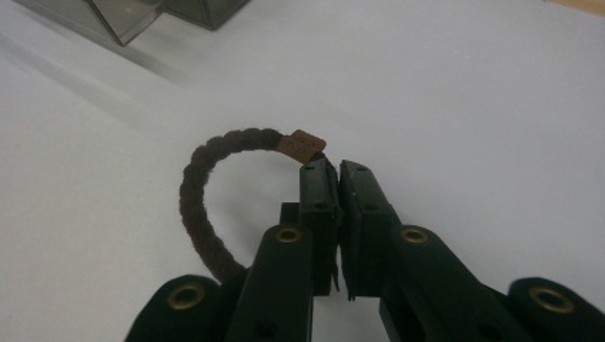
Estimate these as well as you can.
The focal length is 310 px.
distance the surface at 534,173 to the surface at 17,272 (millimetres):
268
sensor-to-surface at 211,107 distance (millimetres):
194
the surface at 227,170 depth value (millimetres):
172
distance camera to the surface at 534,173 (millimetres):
170
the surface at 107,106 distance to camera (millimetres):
195
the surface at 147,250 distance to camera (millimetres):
151
